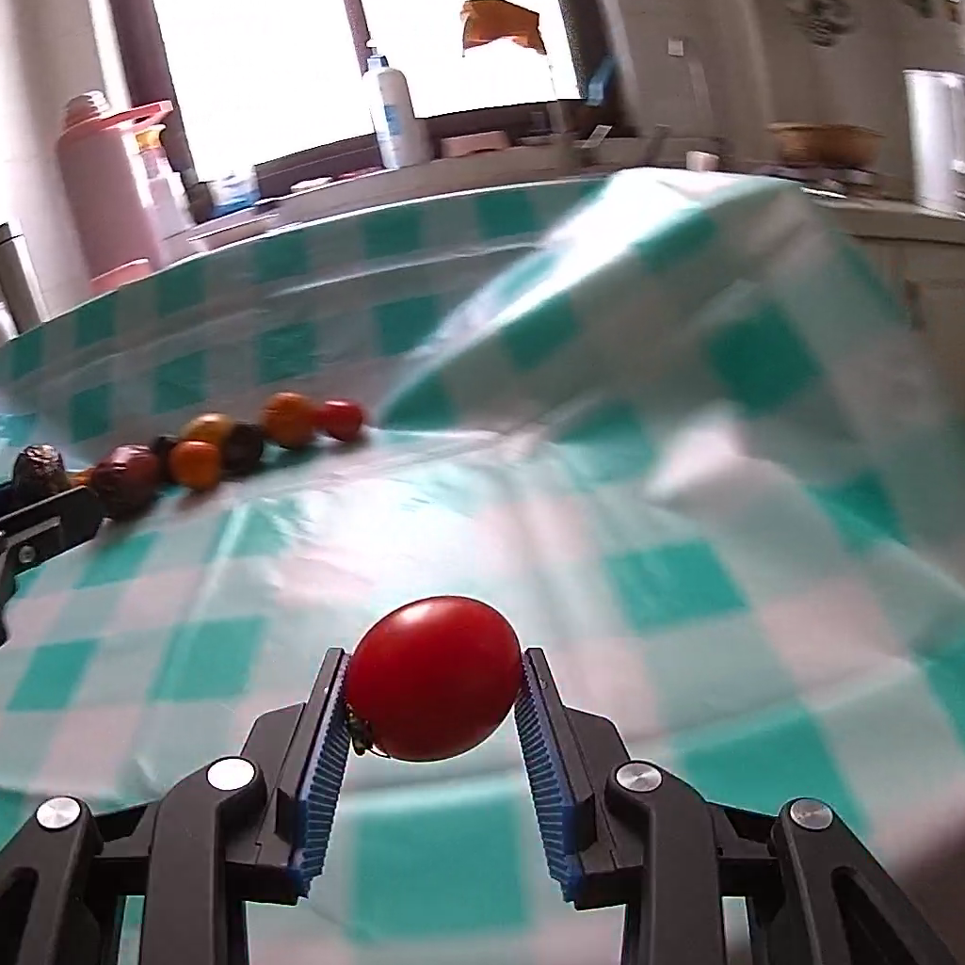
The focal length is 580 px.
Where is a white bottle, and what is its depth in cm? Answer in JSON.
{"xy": [401, 131], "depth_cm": 94.0}
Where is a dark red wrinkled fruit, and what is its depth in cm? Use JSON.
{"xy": [124, 479], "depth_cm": 40.3}
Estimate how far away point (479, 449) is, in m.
0.377
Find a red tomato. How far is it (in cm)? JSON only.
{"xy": [438, 670], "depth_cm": 10.2}
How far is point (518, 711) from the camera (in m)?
0.110
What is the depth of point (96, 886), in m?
0.060
